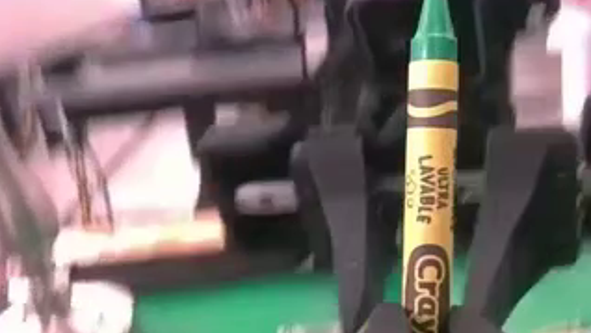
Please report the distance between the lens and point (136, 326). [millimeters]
It's roughly 540 mm from the lens.

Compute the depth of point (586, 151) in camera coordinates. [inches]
It's 8.2 in away.

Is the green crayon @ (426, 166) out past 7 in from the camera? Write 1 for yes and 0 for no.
0

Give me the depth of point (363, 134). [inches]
It's about 8.9 in away.

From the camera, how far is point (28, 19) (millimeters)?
Roughly 360 mm.

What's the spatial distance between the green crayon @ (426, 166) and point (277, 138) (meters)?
Roughly 0.148 m in a straight line.

